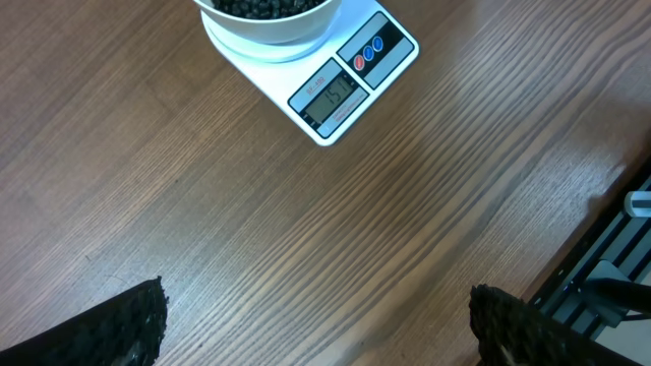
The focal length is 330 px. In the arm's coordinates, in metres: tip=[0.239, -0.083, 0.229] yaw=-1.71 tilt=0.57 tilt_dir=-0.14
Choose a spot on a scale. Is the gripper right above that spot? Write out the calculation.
Scale: pixel (323, 74)
Going straight down, the gripper lands at: (325, 244)
Error right in the image ≈ -0.003 m
Error up in the image ≈ 0.170 m
Image right, in the arm's axes = (cos(yaw), sin(yaw)) = (cos(-1.71), sin(-1.71)) = (-0.139, -0.990)
Image up, in the arm's axes = (-sin(yaw), cos(yaw)) = (0.990, -0.139)
Move = error right * image right + error up * image up = -0.003 * (-0.139, -0.990) + 0.170 * (0.990, -0.139) = (0.169, -0.021) m
Goal = tip + move = (0.239, -0.083) + (0.169, -0.021) = (0.408, -0.104) m
Length of the move = sqrt(0.169^2 + (-0.021)^2) = 0.170 m
Lined up (within 0.02 m)? 0.170 >= 0.02, so no
